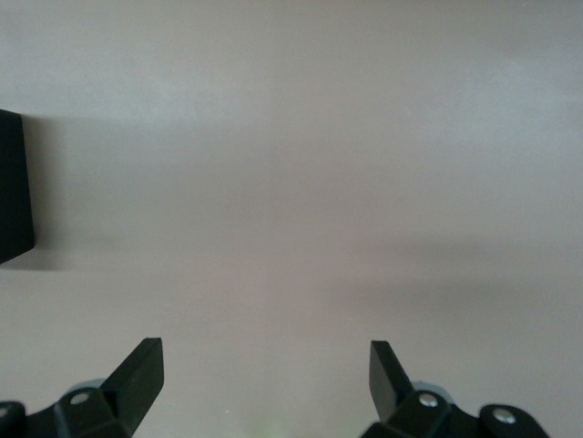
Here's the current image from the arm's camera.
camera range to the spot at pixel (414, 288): 59 centimetres
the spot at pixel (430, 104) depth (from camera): 53 centimetres
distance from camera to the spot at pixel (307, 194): 56 centimetres
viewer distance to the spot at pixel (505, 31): 51 centimetres
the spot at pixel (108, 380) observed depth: 12 centimetres
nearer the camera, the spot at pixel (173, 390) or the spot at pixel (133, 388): the spot at pixel (133, 388)
